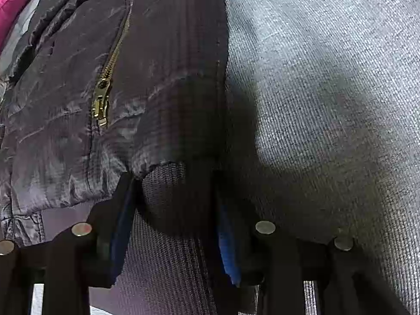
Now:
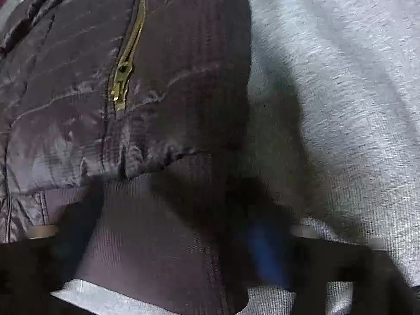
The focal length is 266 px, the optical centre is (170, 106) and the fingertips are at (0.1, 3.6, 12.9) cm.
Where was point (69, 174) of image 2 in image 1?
[61, 193]
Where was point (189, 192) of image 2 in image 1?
[165, 204]
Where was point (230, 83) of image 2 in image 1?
[202, 89]
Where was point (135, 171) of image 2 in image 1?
[116, 186]
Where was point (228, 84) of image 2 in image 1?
[200, 91]
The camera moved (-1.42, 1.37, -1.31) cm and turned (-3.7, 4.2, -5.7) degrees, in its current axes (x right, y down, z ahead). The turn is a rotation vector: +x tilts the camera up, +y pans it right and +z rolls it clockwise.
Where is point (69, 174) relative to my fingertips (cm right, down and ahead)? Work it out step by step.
In image 1: (61, 193)
Lens distortion: too large to triangulate
Estimated depth ≈ 13.6 cm
Right of the camera ≈ -5.6 cm
Down from the camera ≈ 3.7 cm
Offset = (right, down, depth) - fingertips = (-5.6, 3.7, 13.6) - (0.1, 3.6, 12.9) = (-5.7, 0.1, 0.7) cm
Would the fingertips close on that exact spot? no
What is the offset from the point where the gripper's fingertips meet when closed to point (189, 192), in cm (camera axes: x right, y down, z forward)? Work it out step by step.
In image 1: (165, 204)
Lens distortion: too large to triangulate
Estimated depth ≈ 9.7 cm
Right of the camera = (x - centre x) · depth / focal length = (189 - 170) · 9.7 / 266 = 0.7 cm
Down from the camera = (y - centre y) · depth / focal length = (192 - 106) · 9.7 / 266 = 3.1 cm
Offset = (right, down, depth) - fingertips = (0.7, 3.1, 9.7) - (0.1, 3.6, 12.9) = (0.6, -0.5, -3.2) cm
Would the fingertips close on that exact spot? maybe
